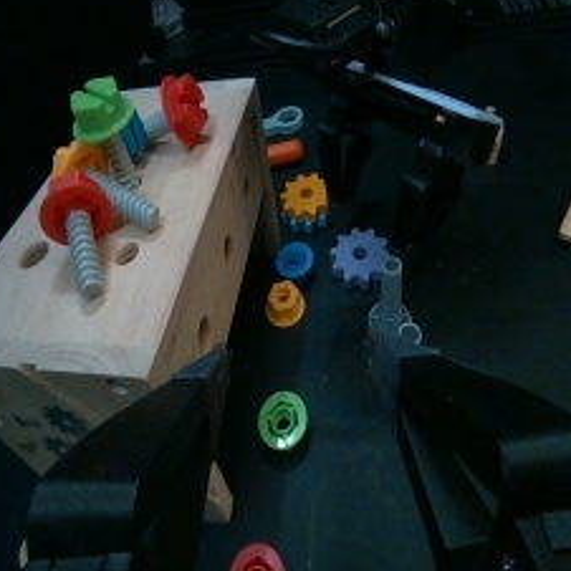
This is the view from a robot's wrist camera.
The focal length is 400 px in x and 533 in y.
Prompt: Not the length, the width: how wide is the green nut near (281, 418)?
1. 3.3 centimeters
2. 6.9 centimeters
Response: 1

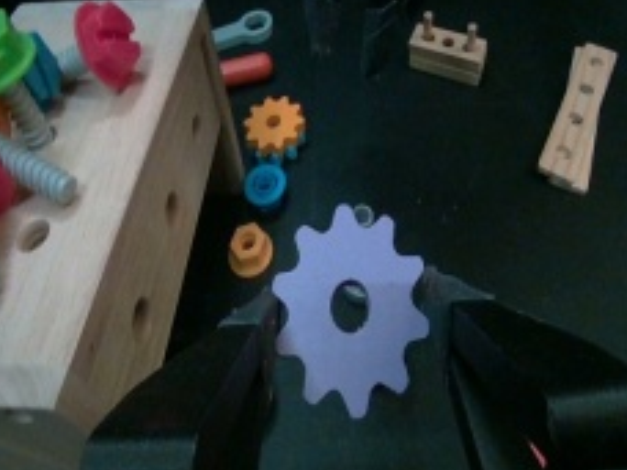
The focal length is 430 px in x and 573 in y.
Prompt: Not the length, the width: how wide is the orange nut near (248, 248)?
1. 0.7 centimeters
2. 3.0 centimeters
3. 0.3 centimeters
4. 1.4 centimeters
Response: 2

